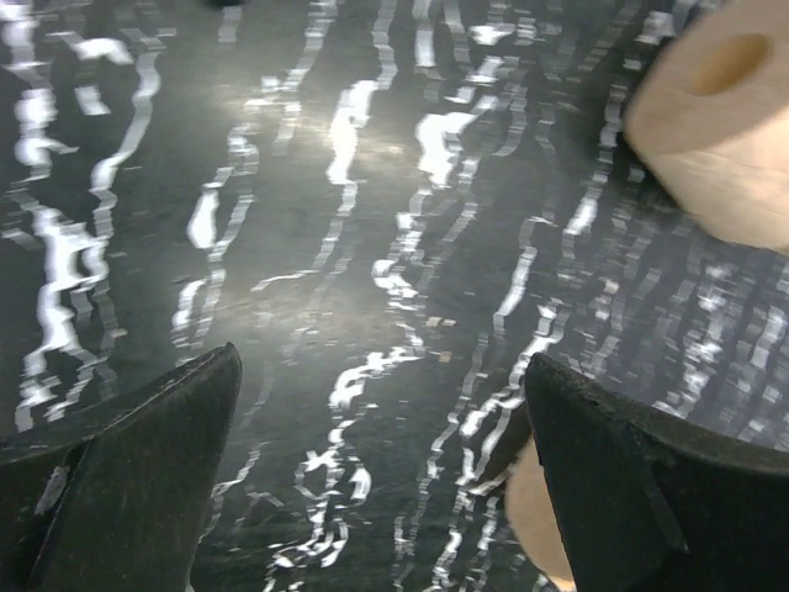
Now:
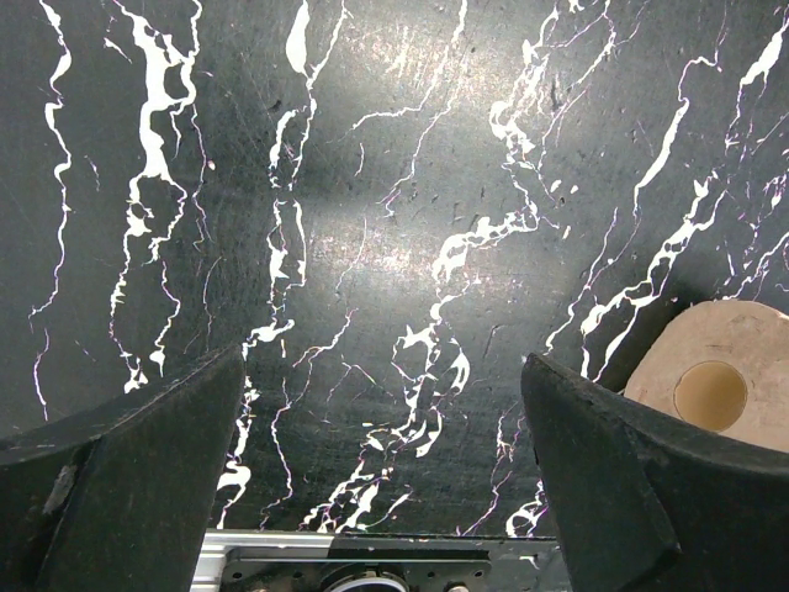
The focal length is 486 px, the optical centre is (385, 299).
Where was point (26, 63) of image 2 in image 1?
out of view
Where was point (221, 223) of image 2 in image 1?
[129, 383]
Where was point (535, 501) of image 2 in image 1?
[434, 586]
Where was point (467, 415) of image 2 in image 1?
[370, 520]
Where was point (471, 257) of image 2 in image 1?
[368, 386]
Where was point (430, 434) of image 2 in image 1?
[335, 544]
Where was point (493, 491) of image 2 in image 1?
[395, 584]
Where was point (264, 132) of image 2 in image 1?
[173, 299]
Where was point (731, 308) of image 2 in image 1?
hidden
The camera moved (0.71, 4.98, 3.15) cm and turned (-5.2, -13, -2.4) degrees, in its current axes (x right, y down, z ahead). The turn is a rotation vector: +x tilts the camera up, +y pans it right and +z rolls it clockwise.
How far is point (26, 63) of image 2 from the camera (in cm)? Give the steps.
In image 1: out of view, so can't triangulate
Estimated depth ≈ 18.7 cm
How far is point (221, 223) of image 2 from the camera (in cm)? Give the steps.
In image 1: (129, 383)
Lens distortion: small
With the camera's turn undone = (129, 383) rotated by (5.2, 13, 2.4) degrees = (257, 325)
Parallax in y = 325 − 223 = 102 px
Pixels from centre = 325 − 299 = 26 px
Depth = (focal length × move down − pixels from centre × move ahead) ÷ parallax = (486 × 4.98 − 26 × 3.15) ÷ 102 = (2420.28 − 81.9) ÷ 102 = 2338.38 ÷ 102 = 22.9 cm
